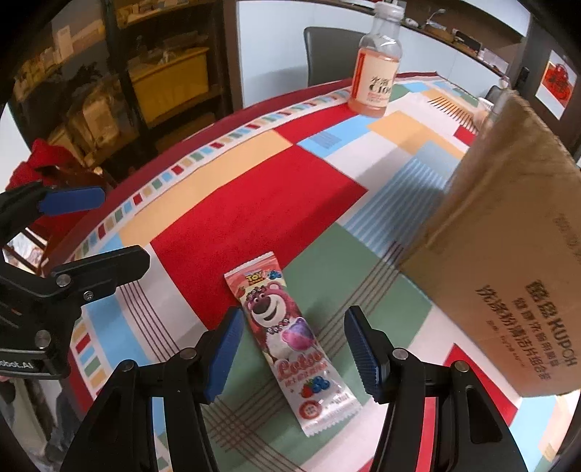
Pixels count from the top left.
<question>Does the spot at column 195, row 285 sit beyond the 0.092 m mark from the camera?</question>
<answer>yep</answer>
